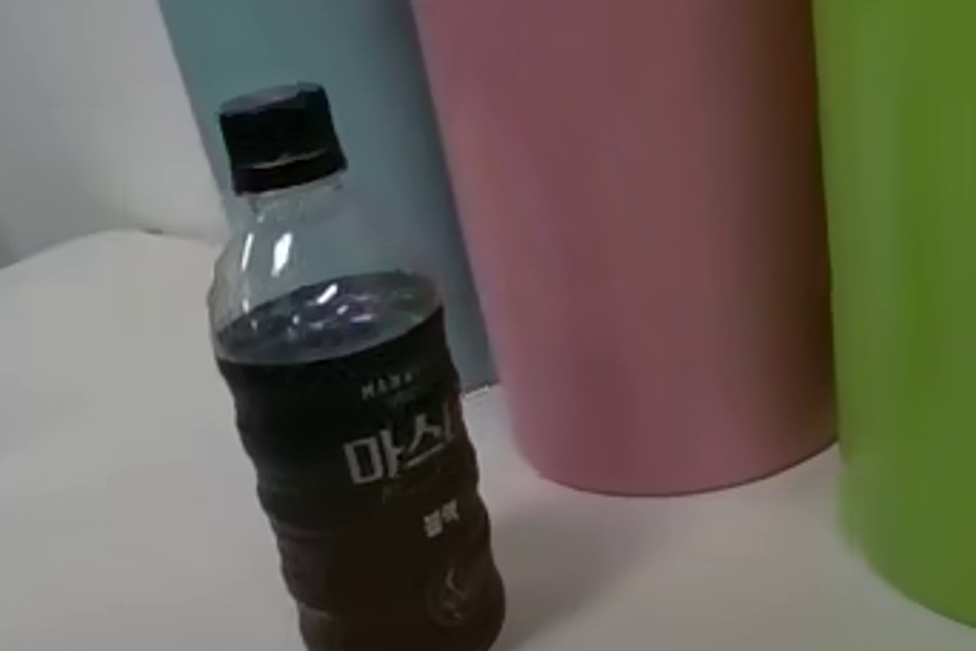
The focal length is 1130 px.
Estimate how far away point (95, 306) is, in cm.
81.3
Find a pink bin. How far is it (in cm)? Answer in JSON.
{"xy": [626, 95], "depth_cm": 35.4}
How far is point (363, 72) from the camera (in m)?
0.459
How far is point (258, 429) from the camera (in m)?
0.318
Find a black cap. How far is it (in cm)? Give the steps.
Position in the image: (269, 141)
Endpoints: (228, 149), (331, 127)
Size in pixels = √((331 − 228)² + (149 − 127)²) = 105 px
Physical size ≈ 2.8 cm
Depth = focal length × physical size ÷ size in pixels = 1130 × 2.8 ÷ 105 = 30.1 cm
